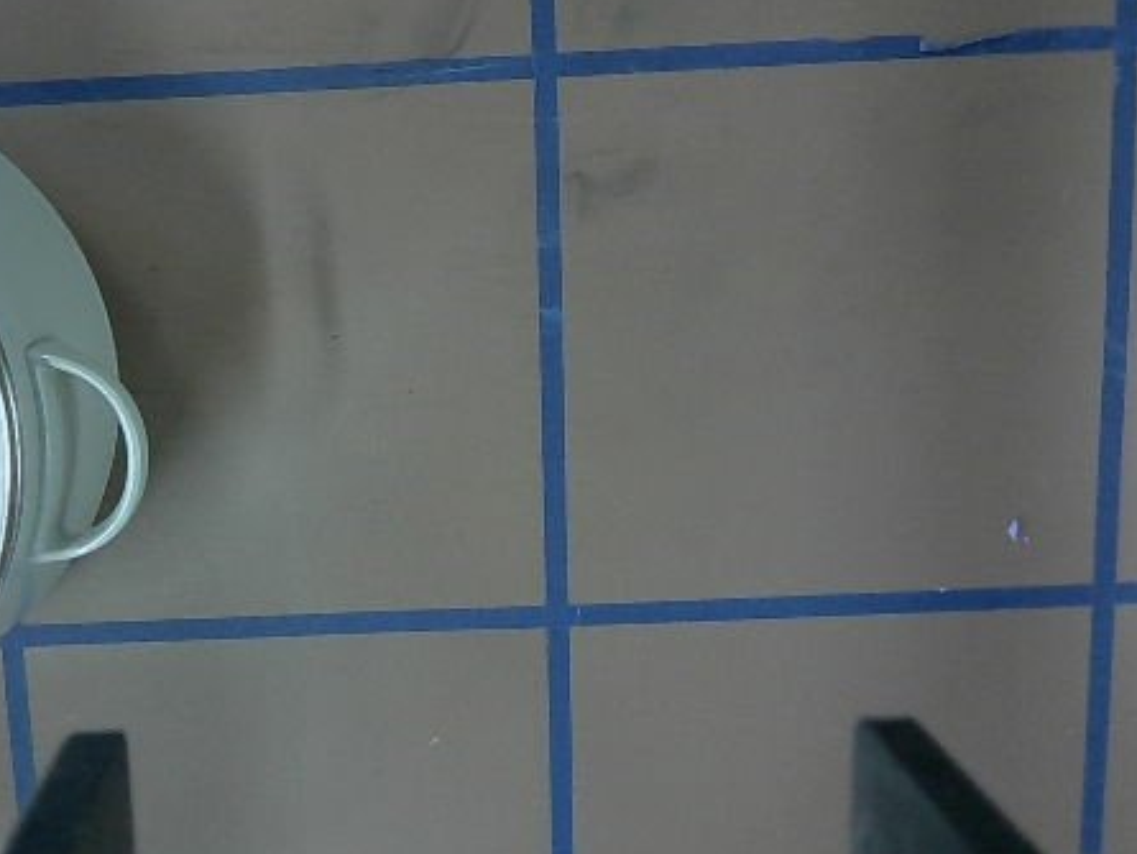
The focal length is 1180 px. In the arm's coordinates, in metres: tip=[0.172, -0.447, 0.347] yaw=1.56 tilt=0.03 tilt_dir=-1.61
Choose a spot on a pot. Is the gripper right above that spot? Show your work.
Pot: pixel (44, 313)
Going straight down, the gripper lands at: (453, 374)
Offset right in the picture ≈ -0.142 m
Offset up in the picture ≈ 0.037 m
Picture right, in the arm's axes = (cos(yaw), sin(yaw)) = (cos(1.56), sin(1.56)) = (0.011, 1.000)
Picture up, in the arm's axes = (-sin(yaw), cos(yaw)) = (-1.000, 0.011)
Move = offset right * picture right + offset up * picture up = -0.142 * (0.011, 1.000) + 0.037 * (-1.000, 0.011) = (-0.039, -0.142) m
New position = tip + move = (0.172, -0.447) + (-0.039, -0.142) = (0.133, -0.589) m
Length of the move = sqrt((-0.039)^2 + (-0.142)^2) = 0.147 m
Lined up (within 0.02 m)? 0.147 >= 0.02, so no
